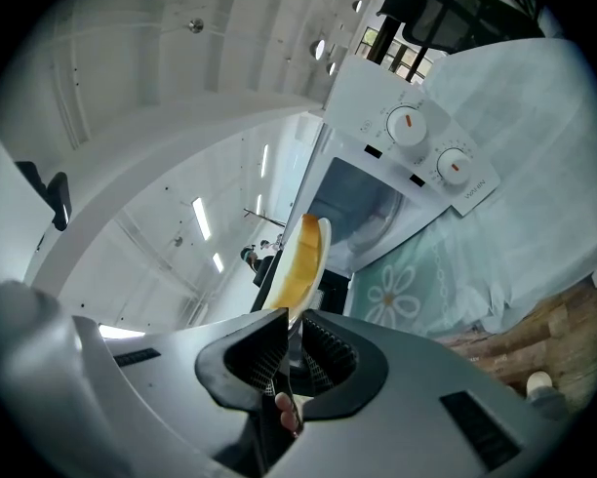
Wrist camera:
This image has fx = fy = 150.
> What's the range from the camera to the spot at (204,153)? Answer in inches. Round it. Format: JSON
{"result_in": 108}
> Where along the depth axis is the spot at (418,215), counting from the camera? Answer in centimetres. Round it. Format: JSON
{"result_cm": 23}
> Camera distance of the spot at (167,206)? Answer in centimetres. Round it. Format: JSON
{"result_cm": 243}
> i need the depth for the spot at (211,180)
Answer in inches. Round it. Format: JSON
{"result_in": 130}
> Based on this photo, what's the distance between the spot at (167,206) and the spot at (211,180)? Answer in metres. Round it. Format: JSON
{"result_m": 1.29}
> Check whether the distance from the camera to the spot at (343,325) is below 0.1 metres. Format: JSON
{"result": true}
